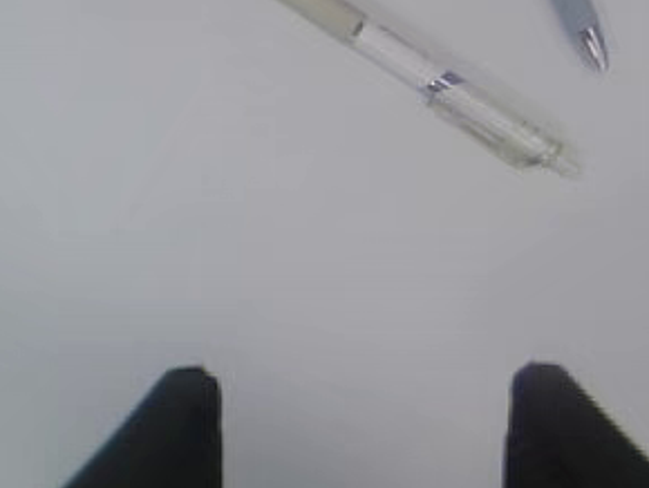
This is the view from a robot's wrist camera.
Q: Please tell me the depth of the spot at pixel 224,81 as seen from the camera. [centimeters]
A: 37.5 centimeters
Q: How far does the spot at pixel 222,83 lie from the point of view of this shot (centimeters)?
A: 37.5 centimeters
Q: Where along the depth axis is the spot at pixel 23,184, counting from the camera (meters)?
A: 0.364 meters
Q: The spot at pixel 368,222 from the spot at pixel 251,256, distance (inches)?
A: 1.7 inches
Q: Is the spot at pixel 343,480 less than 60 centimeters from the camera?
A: yes
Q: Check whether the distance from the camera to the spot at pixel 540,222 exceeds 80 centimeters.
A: no
